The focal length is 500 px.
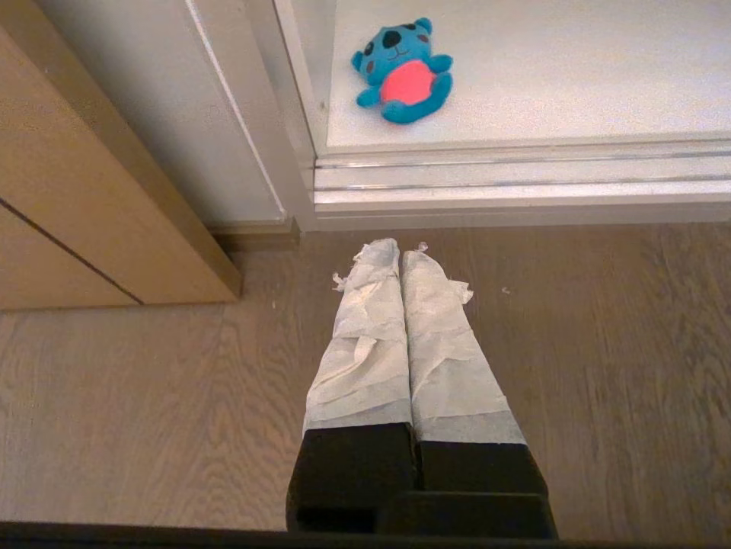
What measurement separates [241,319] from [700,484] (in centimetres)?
63.9

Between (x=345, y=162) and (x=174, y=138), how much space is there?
27.4cm

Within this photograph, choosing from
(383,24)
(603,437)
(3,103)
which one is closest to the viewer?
(3,103)

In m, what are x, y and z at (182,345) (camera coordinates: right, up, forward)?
(-0.273, -0.105, 0.727)

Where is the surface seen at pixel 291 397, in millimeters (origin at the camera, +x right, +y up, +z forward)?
(-104, -171, 685)

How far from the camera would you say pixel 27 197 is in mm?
475

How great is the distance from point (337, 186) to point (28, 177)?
40.7 centimetres

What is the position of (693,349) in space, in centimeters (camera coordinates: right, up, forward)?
(44.2, -10.1, 67.8)

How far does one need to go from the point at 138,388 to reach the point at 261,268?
9.92 inches

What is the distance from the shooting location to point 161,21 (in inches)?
16.79

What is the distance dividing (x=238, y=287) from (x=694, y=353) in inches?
25.14

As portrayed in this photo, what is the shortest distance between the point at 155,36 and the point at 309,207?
332 millimetres

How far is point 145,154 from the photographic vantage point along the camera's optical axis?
1.554 feet

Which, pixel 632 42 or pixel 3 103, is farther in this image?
pixel 632 42

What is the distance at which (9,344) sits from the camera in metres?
0.754

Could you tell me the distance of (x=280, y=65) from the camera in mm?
564

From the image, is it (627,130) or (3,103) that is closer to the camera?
(3,103)

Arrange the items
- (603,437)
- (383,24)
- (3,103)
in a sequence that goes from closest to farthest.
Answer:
(3,103)
(603,437)
(383,24)

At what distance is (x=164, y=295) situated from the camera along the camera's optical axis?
70.9cm

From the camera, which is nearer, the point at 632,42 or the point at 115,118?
the point at 115,118

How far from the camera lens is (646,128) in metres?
0.734

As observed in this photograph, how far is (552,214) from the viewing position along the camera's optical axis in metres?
0.750

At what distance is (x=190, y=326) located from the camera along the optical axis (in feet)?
2.422
